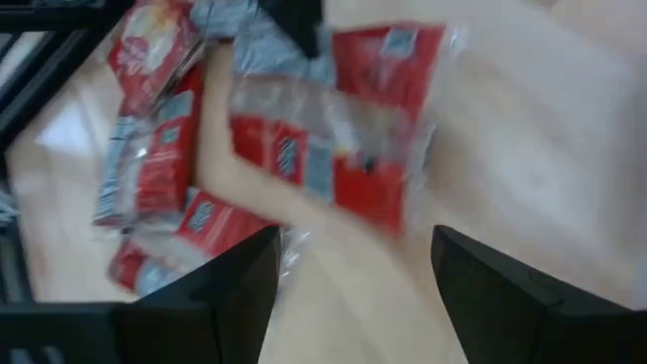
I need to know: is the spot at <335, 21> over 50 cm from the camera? No
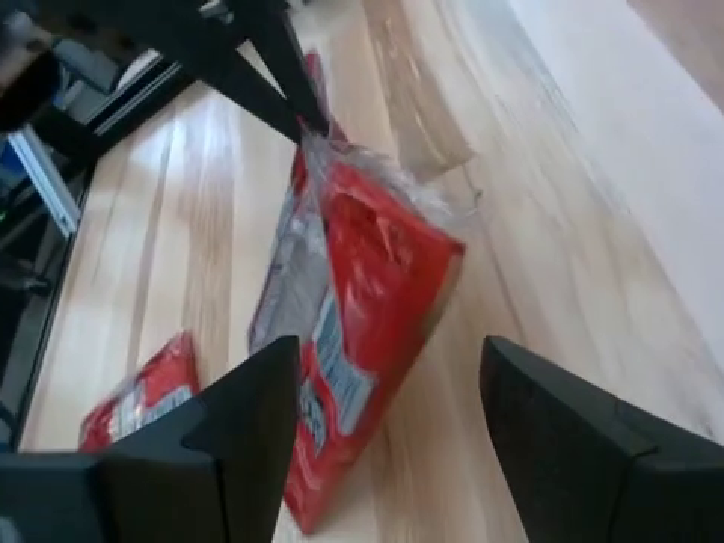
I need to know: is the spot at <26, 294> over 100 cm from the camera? Yes
